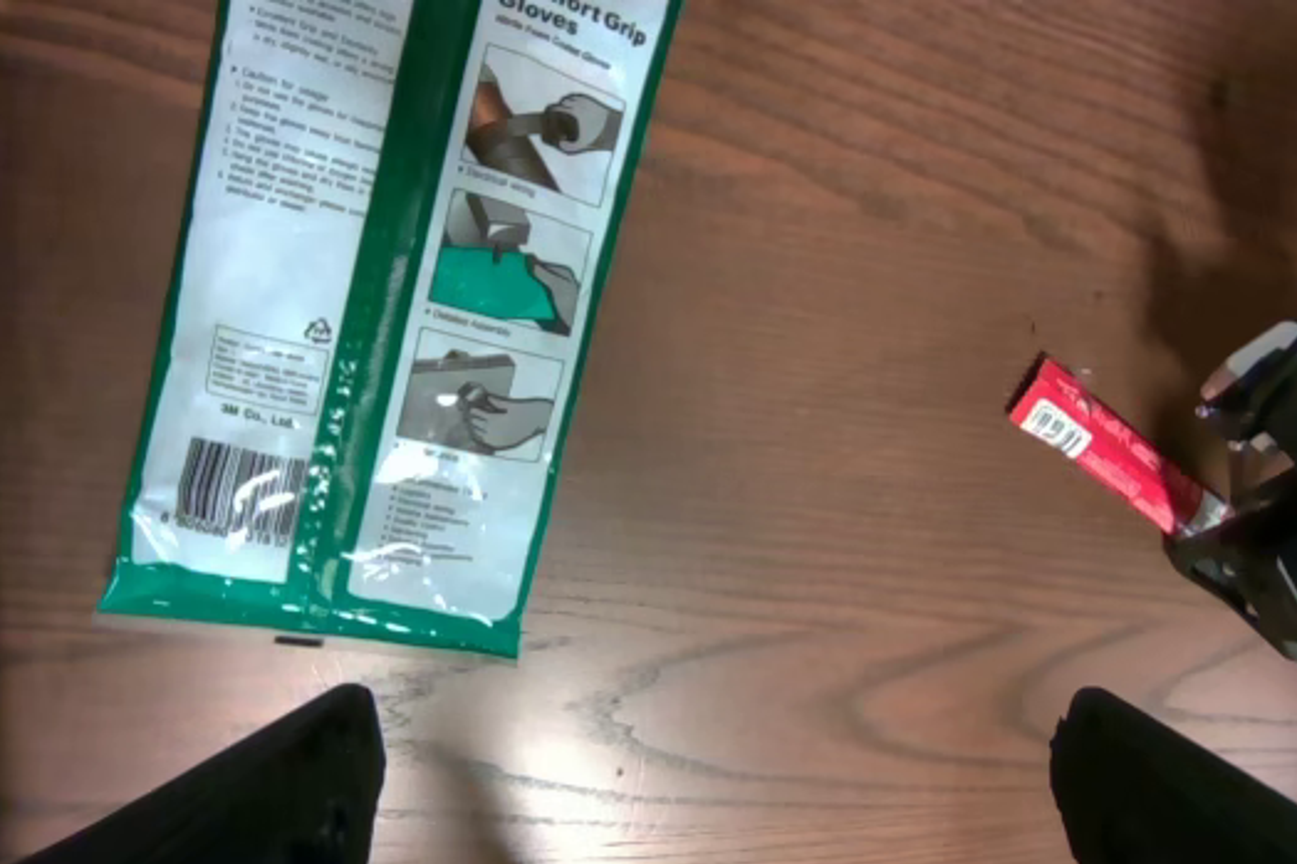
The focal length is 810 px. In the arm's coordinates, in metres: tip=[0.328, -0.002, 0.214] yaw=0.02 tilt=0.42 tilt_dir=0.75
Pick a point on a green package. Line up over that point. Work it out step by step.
Green package: pixel (422, 125)
Going straight down, the gripper lands at: (527, 441)
Error right in the picture ≈ -0.031 m
Error up in the picture ≈ 0.106 m
Picture right, in the arm's axes = (cos(yaw), sin(yaw)) = (cos(0.02), sin(0.02)) = (1.000, 0.020)
Picture up, in the arm's axes = (-sin(yaw), cos(yaw)) = (-0.020, 1.000)
Move = error right · picture right + error up · picture up = -0.031 · (1.000, 0.020) + 0.106 · (-0.020, 1.000) = (-0.033, 0.105) m
Target = tip + move = (0.328, -0.002) + (-0.033, 0.105) = (0.295, 0.103) m
Distance to move = √((-0.033)² + 0.105²) = 0.110 m
Lined up before the move (within 0.02 m)? 0.110 ≥ 0.02, so no
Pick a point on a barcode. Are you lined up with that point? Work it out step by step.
Barcode: pixel (241, 483)
Going straight down, the gripper lands at: (527, 441)
Error right in the picture ≈ -0.094 m
Error up in the picture ≈ -0.011 m
Picture right, in the arm's axes = (cos(yaw), sin(yaw)) = (cos(0.02), sin(0.02)) = (1.000, 0.020)
Picture up, in the arm's axes = (-sin(yaw), cos(yaw)) = (-0.020, 1.000)
Move = error right · picture right + error up · picture up = -0.094 · (1.000, 0.020) + (-0.011) · (-0.020, 1.000) = (-0.094, -0.013) m
Target = tip + move = (0.328, -0.002) + (-0.094, -0.013) = (0.234, -0.015) m
Distance to move = √((-0.094)² + (-0.013)²) = 0.095 m
Lined up (within 0.02 m)? 0.095 ≥ 0.02, so no
